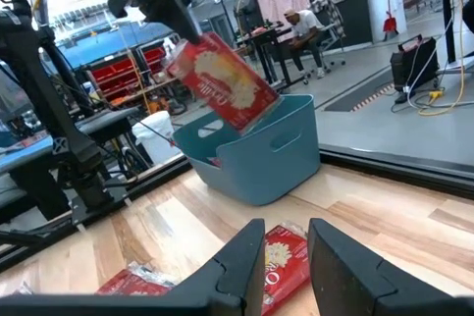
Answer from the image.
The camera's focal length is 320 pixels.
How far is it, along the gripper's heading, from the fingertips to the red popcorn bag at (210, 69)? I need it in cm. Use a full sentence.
Ignoring sideways offset, the red popcorn bag at (210, 69) is ahead of the fingertips along the tool axis by 41.6 cm.
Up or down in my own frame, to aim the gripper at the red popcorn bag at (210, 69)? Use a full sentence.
For pointing at the red popcorn bag at (210, 69), the required vertical shift in the end effector's frame is up.
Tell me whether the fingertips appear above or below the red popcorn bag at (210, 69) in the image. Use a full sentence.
In the image, the fingertips are below the red popcorn bag at (210, 69).
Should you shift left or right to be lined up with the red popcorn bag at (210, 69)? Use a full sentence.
The red popcorn bag at (210, 69) lies to the gripper's left.
